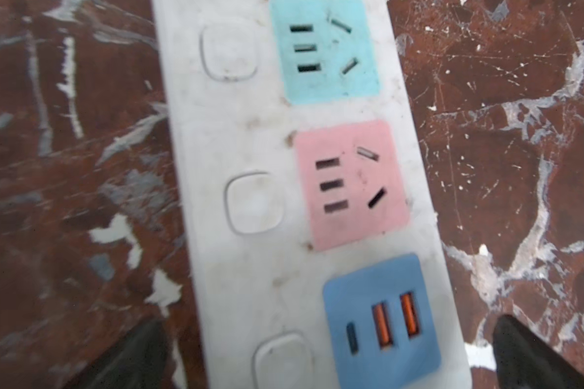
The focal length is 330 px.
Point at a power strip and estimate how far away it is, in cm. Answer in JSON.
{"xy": [248, 139], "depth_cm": 9.6}
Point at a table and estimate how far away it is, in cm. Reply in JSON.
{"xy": [575, 109], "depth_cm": 19.2}
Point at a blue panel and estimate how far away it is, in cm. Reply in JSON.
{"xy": [381, 364], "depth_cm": 9.8}
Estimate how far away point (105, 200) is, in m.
0.108
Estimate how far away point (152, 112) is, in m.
0.117
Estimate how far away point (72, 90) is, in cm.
11.0
